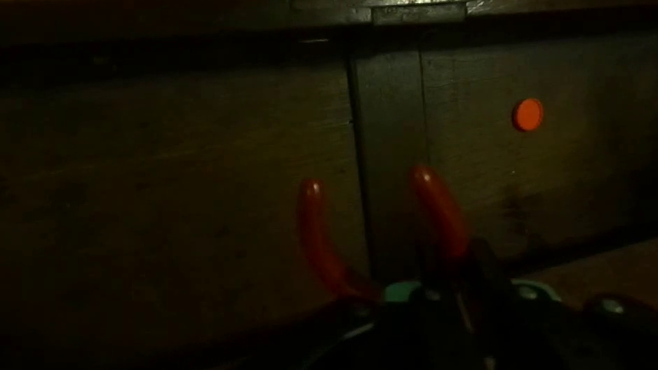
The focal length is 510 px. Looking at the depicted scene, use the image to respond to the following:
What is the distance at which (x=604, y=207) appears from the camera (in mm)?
571

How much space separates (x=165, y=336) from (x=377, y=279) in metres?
0.19

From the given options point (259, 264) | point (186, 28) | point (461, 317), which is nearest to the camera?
point (461, 317)

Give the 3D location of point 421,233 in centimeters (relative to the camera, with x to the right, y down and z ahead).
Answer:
(8.9, 4.7, 48.8)

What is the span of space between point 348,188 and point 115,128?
0.19 m

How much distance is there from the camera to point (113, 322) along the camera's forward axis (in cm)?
40.6

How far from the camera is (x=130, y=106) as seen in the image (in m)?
0.39

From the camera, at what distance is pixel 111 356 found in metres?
0.41

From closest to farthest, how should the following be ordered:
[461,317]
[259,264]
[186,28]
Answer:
1. [461,317]
2. [186,28]
3. [259,264]

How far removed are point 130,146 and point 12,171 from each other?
0.08 meters

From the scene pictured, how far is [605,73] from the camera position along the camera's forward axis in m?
0.53

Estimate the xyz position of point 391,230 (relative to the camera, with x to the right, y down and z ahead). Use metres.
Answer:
(0.059, 0.043, 0.476)

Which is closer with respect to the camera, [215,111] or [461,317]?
[461,317]

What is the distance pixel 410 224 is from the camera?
0.48 m

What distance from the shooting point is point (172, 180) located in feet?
1.32

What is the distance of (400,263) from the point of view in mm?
483

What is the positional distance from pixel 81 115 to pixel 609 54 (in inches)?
19.70

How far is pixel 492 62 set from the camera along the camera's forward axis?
48.4 centimetres

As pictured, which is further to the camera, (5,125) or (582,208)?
(582,208)

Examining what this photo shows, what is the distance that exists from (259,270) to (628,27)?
1.487ft

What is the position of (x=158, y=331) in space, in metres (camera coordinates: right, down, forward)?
(-0.136, 0.118, 0.418)

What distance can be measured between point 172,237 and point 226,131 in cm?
9.4
